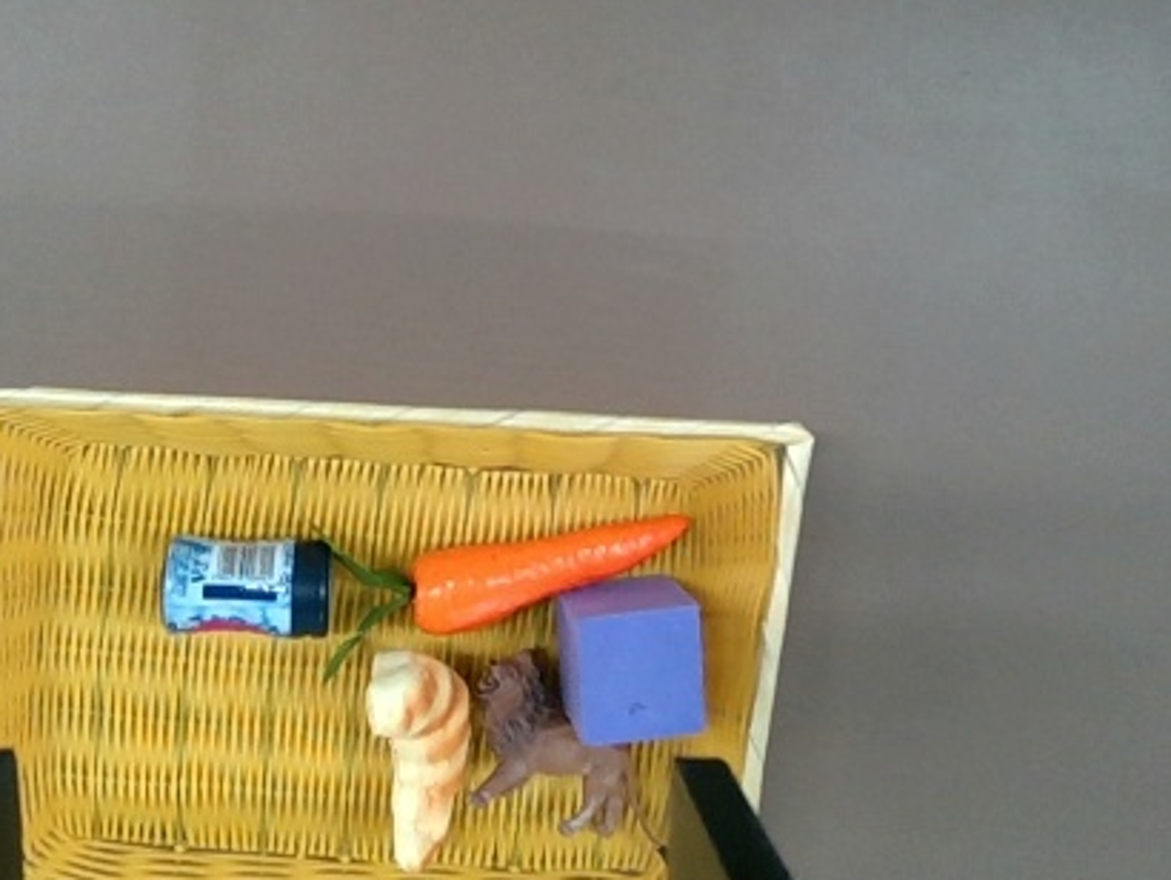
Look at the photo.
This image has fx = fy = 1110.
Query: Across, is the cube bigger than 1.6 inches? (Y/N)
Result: Y
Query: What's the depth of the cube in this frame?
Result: Approximately 20.1 inches
